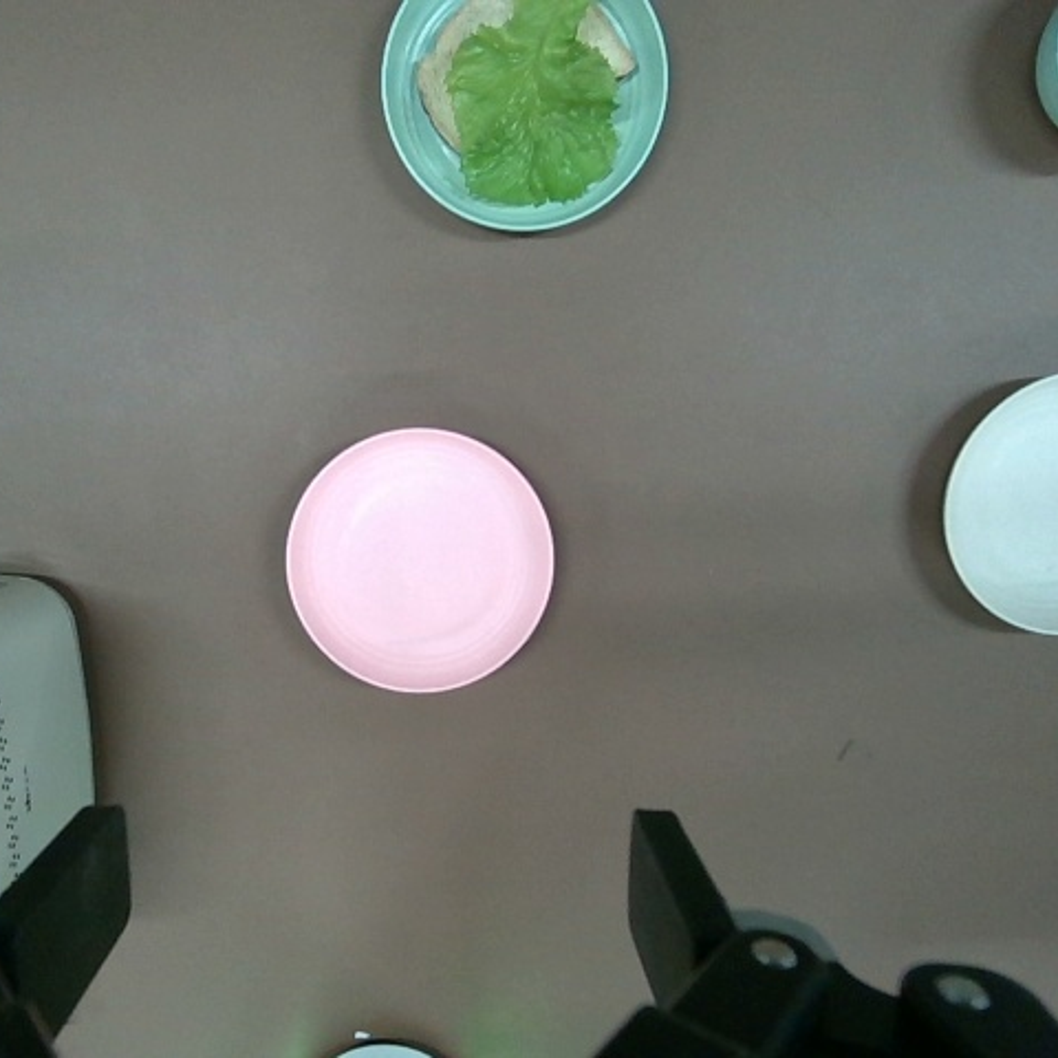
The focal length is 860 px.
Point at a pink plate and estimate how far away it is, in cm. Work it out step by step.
Location: (417, 534)
Edge pixels: (287, 559), (552, 559)
Size in the image = 552 - 287 = 265 px
Physical size ≈ 20.0 cm
Depth = focal length * physical size / size in the image = 860 * 20.0 / 265 = 64.9 cm
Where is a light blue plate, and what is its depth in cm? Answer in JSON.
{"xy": [428, 155], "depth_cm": 60.4}
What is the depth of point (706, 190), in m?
0.62
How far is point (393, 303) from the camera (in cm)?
63.3
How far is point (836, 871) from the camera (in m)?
0.69
